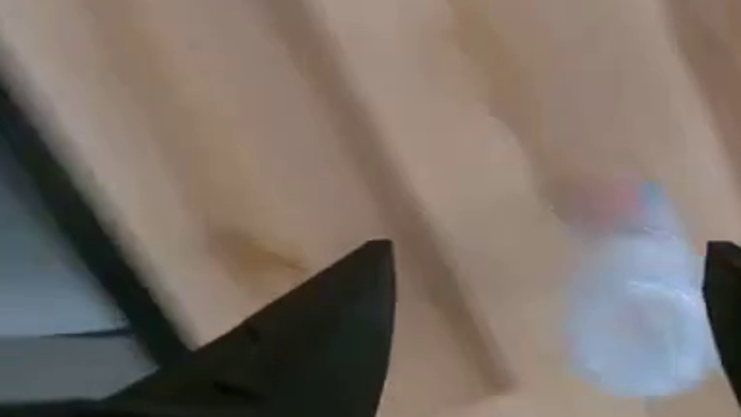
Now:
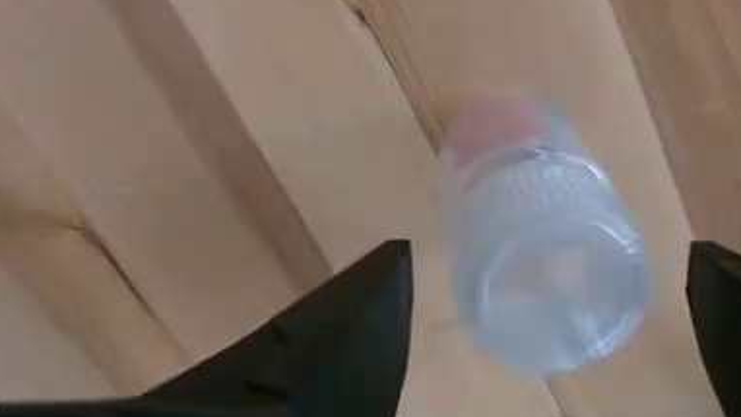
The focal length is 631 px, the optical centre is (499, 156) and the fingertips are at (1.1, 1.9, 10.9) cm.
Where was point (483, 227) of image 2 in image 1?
[596, 286]
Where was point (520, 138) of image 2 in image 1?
[627, 212]
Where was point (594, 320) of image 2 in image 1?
[677, 354]
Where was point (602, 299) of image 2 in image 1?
[684, 339]
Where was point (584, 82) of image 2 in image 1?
[680, 167]
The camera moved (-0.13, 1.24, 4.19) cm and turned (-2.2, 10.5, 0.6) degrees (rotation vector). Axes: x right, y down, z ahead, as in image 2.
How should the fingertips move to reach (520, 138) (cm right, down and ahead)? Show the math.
In image 1: (627, 212)
Lens distortion: small
With the camera's turn undone = (627, 212) rotated by (2.2, -10.5, -0.6) degrees = (510, 186)
Shift in y = 186 - 138 = 48 px
Pixels from centre = 186 - 156 = 30 px
Depth = (focal length * move down - pixels from centre * move ahead) / shift = (631 * 1.24 - 30 * 4.19) / 48 = (782.44 - 125.7) / 48 = 656.74 / 48 = 13.7 cm
Right of the camera = (x - centre x) * depth / focal length = (520 - 499) * 13.7 / 631 = 0.5 cm
Down from the camera = (y - centre y) * depth / focal length = (138 - 156) * 13.7 / 631 = -0.4 cm
Offset = (right, down, depth) - fingertips = (0.5, -0.4, 13.7) - (1.1, 1.9, 10.9) = (-0.6, -2.3, 2.8) cm
Would the fingertips close on that exact spot? no
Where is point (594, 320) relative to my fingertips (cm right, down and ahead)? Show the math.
In image 1: (677, 354)
Lens distortion: small
With the camera's turn undone = (677, 354) rotated by (2.2, -10.5, -0.6) degrees = (558, 320)
Shift in x = 558 - 594 = -36 px
Pixels from centre = 558 - 499 = 59 px
Depth = (focal length * move right - pixels from centre * move ahead) / shift = (631 * (-0.13) - 59 * 4.19) / (-36) = (-82.03 - 247.21) / (-36) = -329.24 / (-36) = 9.1 cm
Right of the camera = (x - centre x) * depth / focal length = (594 - 499) * 9.1 / 631 = 1.4 cm
Down from the camera = (y - centre y) * depth / focal length = (320 - 156) * 9.1 / 631 = 2.4 cm
Offset = (right, down, depth) - fingertips = (1.4, 2.4, 9.1) - (1.1, 1.9, 10.9) = (0.3, 0.5, -1.8) cm
Would the fingertips close on that exact spot? yes
